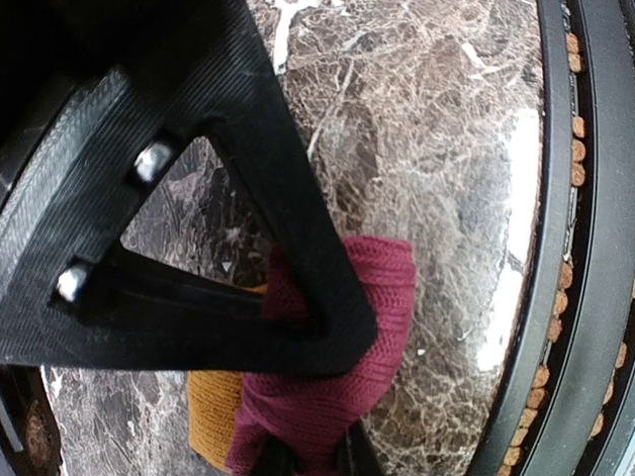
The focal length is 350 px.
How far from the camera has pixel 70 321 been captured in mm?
40

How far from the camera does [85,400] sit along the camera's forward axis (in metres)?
0.14

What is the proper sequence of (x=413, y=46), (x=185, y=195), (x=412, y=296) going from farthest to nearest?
(x=185, y=195) → (x=413, y=46) → (x=412, y=296)

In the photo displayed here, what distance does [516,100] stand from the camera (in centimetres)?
9.6

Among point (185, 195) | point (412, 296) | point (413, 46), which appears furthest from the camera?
point (185, 195)

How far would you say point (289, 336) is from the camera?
0.07 m

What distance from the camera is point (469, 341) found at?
9.5cm

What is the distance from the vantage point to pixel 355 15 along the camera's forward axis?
114 millimetres

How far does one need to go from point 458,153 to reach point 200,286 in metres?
0.08

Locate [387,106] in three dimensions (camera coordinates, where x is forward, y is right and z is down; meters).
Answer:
(0.108, 0.023, -0.043)

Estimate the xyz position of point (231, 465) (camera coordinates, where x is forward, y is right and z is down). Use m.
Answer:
(0.088, -0.026, 0.070)

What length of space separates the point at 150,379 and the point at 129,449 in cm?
4.7

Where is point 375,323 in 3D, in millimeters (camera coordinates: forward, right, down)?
(79, 14, 20)

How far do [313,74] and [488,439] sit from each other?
0.455 feet

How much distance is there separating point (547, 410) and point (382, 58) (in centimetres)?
13.1

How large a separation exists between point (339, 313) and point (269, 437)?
3.4 cm

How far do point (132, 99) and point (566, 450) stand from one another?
0.474 feet

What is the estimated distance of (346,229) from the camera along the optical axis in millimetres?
109

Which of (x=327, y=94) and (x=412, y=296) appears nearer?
(x=412, y=296)

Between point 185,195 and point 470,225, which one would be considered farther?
point 185,195

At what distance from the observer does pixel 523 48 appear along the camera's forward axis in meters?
0.10

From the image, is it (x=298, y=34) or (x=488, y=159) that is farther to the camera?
(x=298, y=34)

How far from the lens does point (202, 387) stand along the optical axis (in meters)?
0.11
